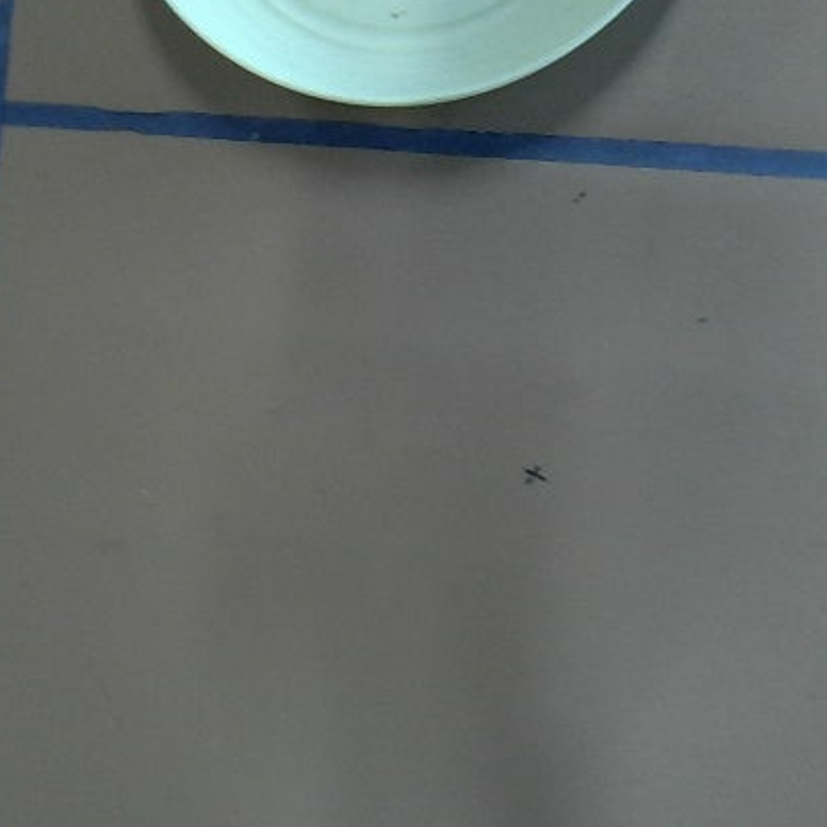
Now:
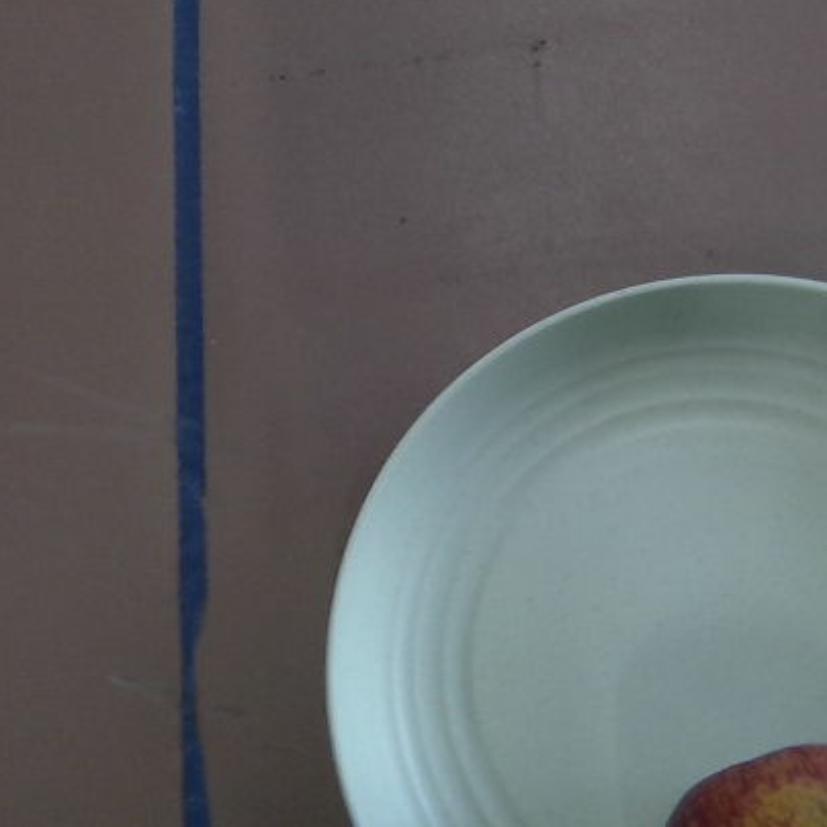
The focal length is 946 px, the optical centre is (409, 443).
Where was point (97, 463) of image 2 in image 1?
out of view
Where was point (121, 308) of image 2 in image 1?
out of view
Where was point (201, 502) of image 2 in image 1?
out of view
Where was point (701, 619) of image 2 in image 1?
out of view
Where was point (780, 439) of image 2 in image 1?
out of view
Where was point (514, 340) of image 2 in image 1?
out of view
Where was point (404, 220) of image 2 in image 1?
out of view
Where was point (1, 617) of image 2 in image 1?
out of view
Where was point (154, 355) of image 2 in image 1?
out of view
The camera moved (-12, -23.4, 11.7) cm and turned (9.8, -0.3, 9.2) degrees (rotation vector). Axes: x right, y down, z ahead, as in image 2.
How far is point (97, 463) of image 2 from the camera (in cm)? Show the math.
Same point in image 1: out of view, so can't triangulate
Depth ~ 32.9 cm
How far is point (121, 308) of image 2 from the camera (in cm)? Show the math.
Same point in image 1: out of view, so can't triangulate
Depth ~ 33.6 cm
